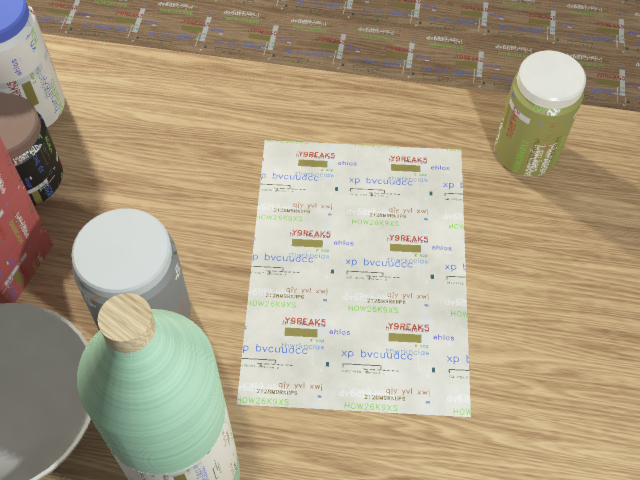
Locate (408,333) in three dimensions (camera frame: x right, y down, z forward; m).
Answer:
(0.083, 0.088, 0.836)

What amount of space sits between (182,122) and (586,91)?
4.008ft

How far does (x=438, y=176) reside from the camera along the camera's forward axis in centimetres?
92.9

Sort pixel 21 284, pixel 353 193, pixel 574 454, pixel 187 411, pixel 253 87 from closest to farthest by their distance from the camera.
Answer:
pixel 187 411, pixel 574 454, pixel 21 284, pixel 353 193, pixel 253 87

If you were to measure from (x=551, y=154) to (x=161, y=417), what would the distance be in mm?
524

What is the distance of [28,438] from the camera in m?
0.777

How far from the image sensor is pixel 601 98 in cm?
191.6

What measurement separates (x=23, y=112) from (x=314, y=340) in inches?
13.84

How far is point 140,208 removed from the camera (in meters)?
0.905

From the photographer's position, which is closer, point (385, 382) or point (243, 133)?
point (385, 382)

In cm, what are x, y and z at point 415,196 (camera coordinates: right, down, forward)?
(9.8, -4.5, 91.6)

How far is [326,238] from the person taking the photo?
88.9cm

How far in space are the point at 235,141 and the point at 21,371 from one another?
322 mm

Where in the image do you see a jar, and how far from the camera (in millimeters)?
(539, 112), 840 millimeters

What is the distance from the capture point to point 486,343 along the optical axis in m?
0.832

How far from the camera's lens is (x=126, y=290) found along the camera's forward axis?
0.719 metres

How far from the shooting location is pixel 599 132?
0.961 m

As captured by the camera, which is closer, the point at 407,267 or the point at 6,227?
the point at 6,227
